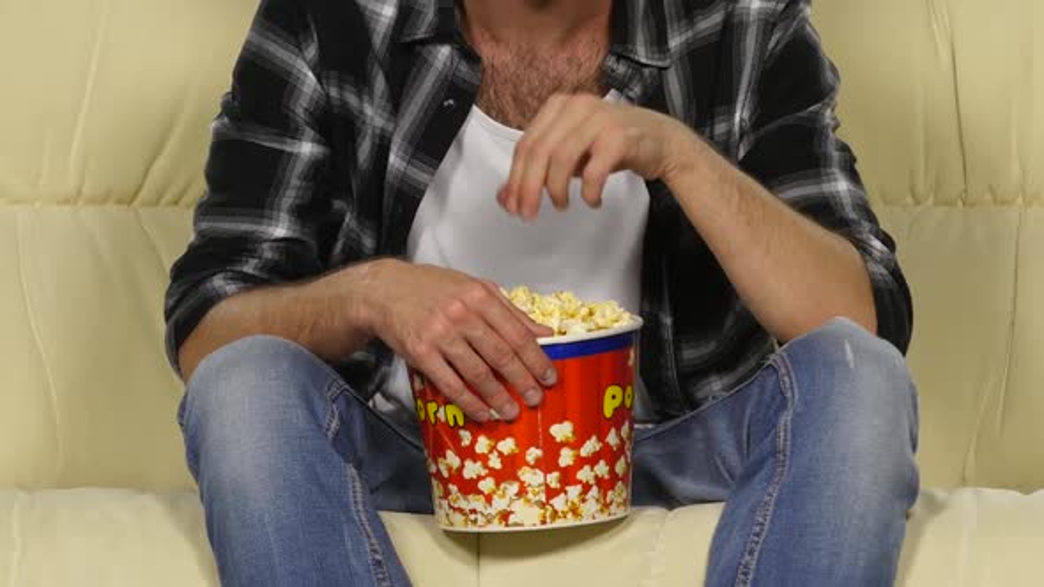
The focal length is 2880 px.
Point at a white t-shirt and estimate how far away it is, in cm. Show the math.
Location: (519, 243)
Edge pixels: (409, 243), (643, 228)
Size in pixels = √((643 - 409)² + (243 - 228)²) = 234 px
Actual size ≈ 21.6 cm
Distance from the camera = focal length · actual size / size in pixels = 2880 · 21.6 / 234 = 265.8 cm
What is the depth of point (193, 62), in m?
3.02
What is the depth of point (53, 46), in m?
3.01
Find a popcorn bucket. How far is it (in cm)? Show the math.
Location: (540, 444)
Edge pixels: (436, 506), (632, 389)
Size in pixels = √((632 - 436)² + (506 - 389)²) = 228 px
Actual size ≈ 18.0 cm
Distance from the camera = focal length · actual size / size in pixels = 2880 · 18.0 / 228 = 227.4 cm
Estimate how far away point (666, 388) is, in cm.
268.9
